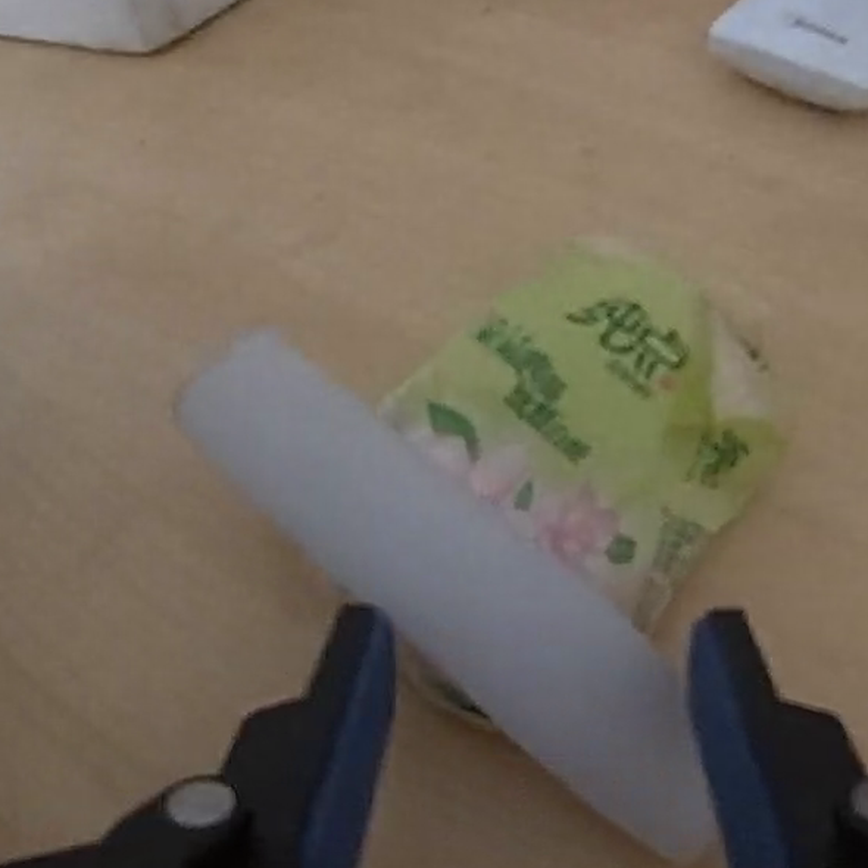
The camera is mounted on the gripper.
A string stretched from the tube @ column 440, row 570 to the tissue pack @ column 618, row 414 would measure 1.4 inches.
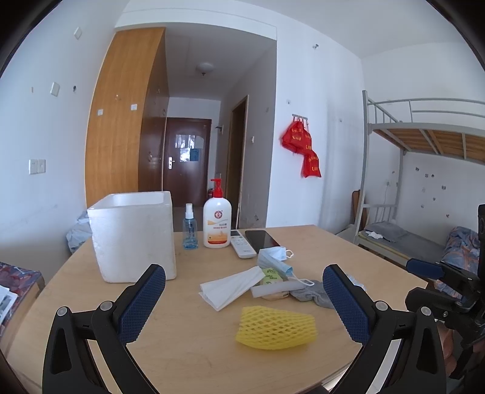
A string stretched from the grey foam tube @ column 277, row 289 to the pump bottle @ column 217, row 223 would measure 10.2 inches.
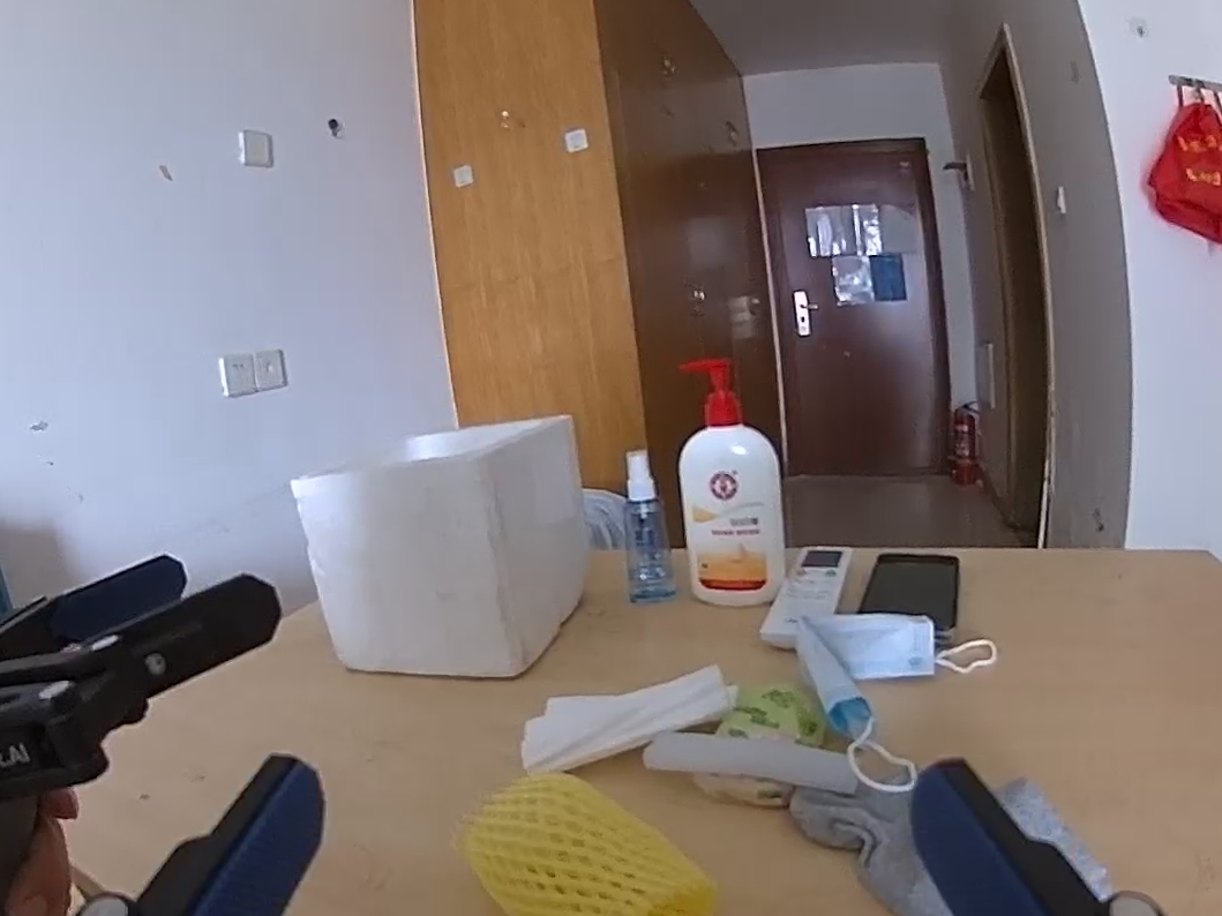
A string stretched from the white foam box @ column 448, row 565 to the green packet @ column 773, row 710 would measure 9.5 inches.
